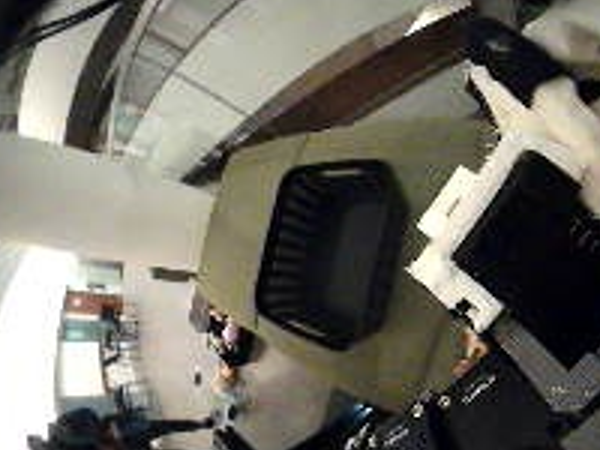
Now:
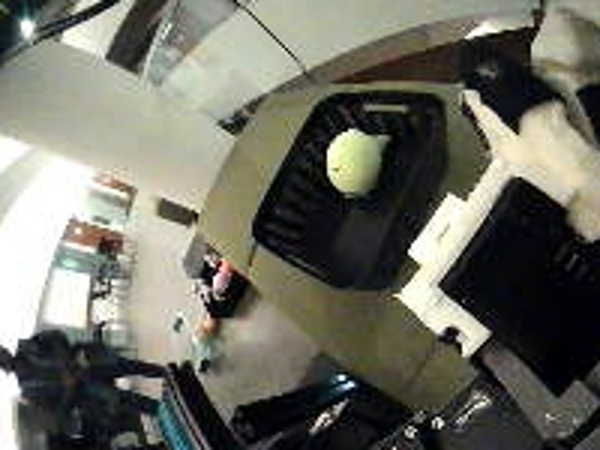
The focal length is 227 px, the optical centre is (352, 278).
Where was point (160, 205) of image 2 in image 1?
[153, 271]
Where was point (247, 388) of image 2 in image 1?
[278, 428]
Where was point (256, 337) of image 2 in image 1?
[275, 380]
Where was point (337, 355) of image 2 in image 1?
[349, 389]
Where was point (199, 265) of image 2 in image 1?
[206, 319]
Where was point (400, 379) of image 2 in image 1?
[403, 396]
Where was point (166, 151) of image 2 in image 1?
[151, 225]
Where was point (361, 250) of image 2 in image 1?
[350, 301]
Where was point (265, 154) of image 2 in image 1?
[245, 217]
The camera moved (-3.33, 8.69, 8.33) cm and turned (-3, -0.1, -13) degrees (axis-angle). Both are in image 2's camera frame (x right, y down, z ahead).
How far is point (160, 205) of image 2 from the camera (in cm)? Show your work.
Match in image 1: (153, 271)
Lens distortion: too large to triangulate
Estimated depth ≈ 168.3 cm
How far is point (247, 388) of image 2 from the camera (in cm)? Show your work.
Match in image 1: (278, 428)
Lens distortion: too large to triangulate
Estimated depth ≈ 127.9 cm
